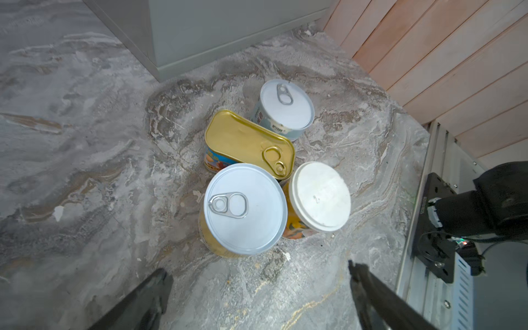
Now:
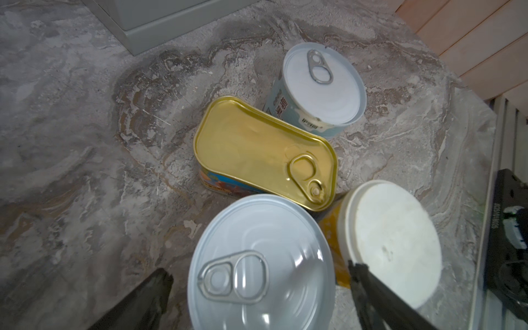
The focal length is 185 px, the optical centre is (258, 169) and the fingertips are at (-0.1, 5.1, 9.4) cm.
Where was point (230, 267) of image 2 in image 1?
[226, 199]
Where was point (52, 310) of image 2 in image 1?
[108, 238]
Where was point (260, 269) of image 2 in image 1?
[243, 202]
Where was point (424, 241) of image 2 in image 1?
[340, 194]
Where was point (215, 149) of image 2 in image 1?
[218, 140]
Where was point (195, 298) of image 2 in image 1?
[207, 212]
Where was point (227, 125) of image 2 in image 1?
[224, 127]
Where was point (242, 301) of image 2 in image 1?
[233, 216]
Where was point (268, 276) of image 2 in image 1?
[248, 205]
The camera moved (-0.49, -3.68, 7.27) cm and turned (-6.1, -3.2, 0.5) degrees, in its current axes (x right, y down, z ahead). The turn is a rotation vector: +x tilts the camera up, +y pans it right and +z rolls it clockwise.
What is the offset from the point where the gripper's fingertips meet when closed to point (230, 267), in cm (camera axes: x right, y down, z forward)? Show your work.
In image 1: (226, 199)
Lens distortion: small
Corrected for the turn = (226, 199) rotated by (6.1, 3.2, -0.5) degrees = (237, 179)
Parallax in y = 179 - 267 = -88 px
Pixels from centre = 179 - 169 = 10 px
Depth = (focal length * move down - pixels from centre * move ahead) / parallax = (185 * (-3.68) - 10 * 7.27) / (-88) = (-680.8 - 72.7) / (-88) = -753.5 / (-88) = 8.6 cm
Right of the camera ~ -1.3 cm
Down from the camera ~ 4.2 cm
Offset = (right, down, depth) - fingertips = (-1.3, 4.2, 8.6) - (-0.1, 5.1, 9.4) = (-1.2, -0.9, -0.8) cm
Between the fingers? maybe
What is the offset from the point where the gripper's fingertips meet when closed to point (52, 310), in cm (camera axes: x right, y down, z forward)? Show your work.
In image 1: (108, 238)
Lens distortion: small
Corrected for the turn = (108, 238) rotated by (6.1, 3.2, -0.5) degrees = (129, 215)
Parallax in y = 215 - 310 = -95 px
Pixels from centre = 215 - 169 = 46 px
Depth = (focal length * move down - pixels from centre * move ahead) / parallax = (185 * (-3.68) - 46 * 7.27) / (-95) = (-680.8 - 334.42) / (-95) = -1015.22 / (-95) = 10.7 cm
Right of the camera ~ -12.0 cm
Down from the camera ~ 7.7 cm
Offset = (right, down, depth) - fingertips = (-12.0, 7.7, 10.7) - (-0.1, 5.1, 9.4) = (-11.9, 2.6, 1.3) cm
Between the fingers? no
